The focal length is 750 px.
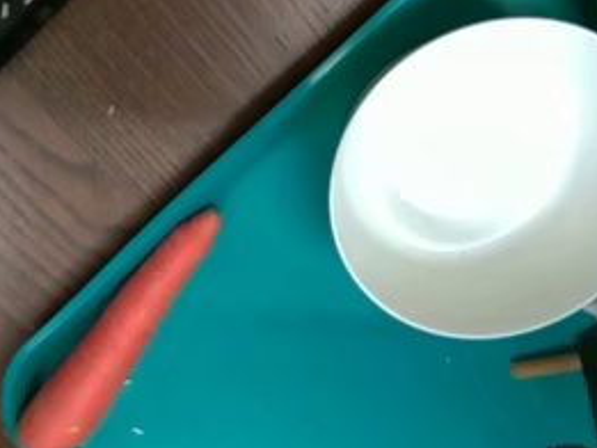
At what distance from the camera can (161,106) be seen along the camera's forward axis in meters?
0.29

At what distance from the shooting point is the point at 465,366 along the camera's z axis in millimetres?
357

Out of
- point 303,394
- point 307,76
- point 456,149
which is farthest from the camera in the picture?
point 303,394

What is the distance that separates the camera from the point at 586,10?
303 millimetres

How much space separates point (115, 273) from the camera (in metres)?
0.30

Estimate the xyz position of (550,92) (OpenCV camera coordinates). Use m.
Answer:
(0.093, -0.050, 0.298)

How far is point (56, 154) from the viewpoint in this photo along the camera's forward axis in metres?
0.30

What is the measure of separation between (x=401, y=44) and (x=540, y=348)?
6.21 inches

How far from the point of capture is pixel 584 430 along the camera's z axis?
1.247 feet

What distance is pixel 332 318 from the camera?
0.34 metres

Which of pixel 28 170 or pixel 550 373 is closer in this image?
pixel 28 170

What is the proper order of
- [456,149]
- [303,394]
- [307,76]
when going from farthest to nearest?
[303,394] → [456,149] → [307,76]

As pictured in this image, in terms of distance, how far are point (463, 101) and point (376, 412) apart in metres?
0.15

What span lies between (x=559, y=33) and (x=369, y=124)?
0.07 metres

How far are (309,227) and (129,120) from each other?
0.09m

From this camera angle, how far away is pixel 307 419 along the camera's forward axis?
0.36 meters

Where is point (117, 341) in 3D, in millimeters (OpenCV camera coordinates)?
(-76, 49, 305)

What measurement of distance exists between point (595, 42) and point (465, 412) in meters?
0.18

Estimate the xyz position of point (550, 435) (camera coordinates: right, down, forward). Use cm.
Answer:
(11.8, 10.1, 37.9)

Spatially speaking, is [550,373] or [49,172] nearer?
[49,172]

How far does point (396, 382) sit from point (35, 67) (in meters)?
0.21

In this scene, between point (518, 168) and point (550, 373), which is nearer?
point (518, 168)

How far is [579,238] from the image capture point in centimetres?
30.7
